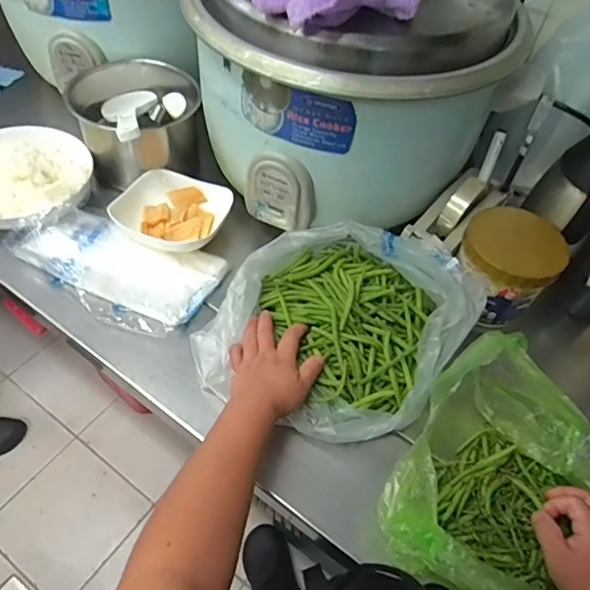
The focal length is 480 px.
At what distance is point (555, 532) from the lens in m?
0.443

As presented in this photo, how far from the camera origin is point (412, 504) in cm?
45.5

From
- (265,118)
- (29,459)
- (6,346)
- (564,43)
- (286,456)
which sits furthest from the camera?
(6,346)

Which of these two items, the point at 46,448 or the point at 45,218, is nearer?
the point at 45,218

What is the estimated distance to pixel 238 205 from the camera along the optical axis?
762 mm

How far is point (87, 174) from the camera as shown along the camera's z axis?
71.1cm

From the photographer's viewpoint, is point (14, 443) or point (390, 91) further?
point (14, 443)

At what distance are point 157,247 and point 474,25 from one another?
0.465m

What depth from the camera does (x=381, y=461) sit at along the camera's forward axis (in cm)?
55.6

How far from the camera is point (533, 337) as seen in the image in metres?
0.752

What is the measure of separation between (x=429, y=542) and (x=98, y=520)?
1075 millimetres

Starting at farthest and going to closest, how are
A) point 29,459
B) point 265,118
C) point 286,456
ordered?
point 29,459
point 265,118
point 286,456

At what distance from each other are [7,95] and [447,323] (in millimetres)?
902

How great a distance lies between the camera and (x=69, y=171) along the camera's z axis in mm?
714

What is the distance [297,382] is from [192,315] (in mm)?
188

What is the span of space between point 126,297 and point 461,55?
0.511 metres

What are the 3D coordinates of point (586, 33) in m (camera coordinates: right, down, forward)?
(0.371, -0.332, 0.638)

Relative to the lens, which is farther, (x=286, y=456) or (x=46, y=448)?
(x=46, y=448)

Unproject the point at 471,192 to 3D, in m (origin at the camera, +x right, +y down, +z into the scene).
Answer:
(0.243, -0.140, 0.673)

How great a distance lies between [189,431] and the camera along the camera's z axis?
20.83 inches

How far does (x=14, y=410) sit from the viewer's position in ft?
4.390

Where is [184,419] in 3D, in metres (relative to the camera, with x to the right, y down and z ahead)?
(-0.127, 0.144, 0.538)

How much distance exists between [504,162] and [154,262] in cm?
51.9
